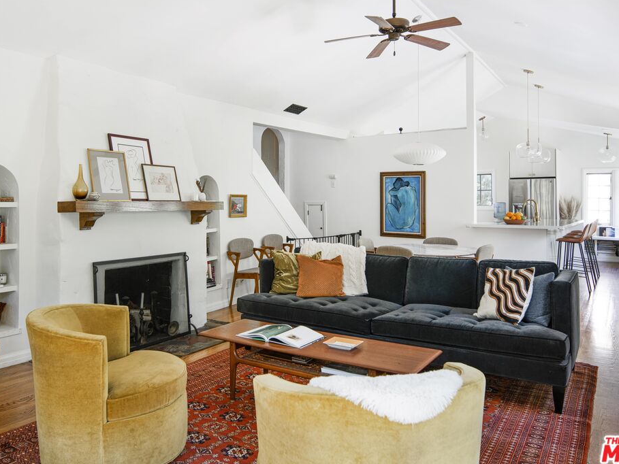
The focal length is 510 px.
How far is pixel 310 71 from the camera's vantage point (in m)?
6.57

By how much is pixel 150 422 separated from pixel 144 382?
0.20m

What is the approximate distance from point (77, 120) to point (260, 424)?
3.67 meters

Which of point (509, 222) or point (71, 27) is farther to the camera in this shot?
point (509, 222)

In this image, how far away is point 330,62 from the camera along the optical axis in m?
6.55

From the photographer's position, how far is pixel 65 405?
2.47m

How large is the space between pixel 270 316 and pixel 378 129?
18.3ft

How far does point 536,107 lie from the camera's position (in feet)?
31.3

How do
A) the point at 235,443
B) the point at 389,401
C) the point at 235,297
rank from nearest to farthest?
the point at 389,401 < the point at 235,443 < the point at 235,297

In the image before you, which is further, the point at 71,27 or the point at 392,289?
the point at 392,289

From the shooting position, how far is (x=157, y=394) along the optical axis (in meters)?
2.61

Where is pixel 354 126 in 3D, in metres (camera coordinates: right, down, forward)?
(0.80, -1.91, 9.18)

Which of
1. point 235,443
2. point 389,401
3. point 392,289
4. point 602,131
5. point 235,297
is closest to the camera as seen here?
point 389,401

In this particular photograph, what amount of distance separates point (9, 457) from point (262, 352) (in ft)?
5.23

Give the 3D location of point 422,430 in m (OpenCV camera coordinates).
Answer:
(0.33, 0.59, 1.53)

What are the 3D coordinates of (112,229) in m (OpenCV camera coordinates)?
(-1.86, -0.02, 4.72)

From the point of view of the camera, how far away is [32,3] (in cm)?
370

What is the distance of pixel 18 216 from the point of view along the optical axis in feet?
14.0

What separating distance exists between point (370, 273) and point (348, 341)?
5.64ft

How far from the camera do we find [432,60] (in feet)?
25.7

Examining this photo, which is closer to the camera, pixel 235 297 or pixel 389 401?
pixel 389 401

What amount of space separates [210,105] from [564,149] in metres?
8.88

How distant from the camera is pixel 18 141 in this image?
4244mm
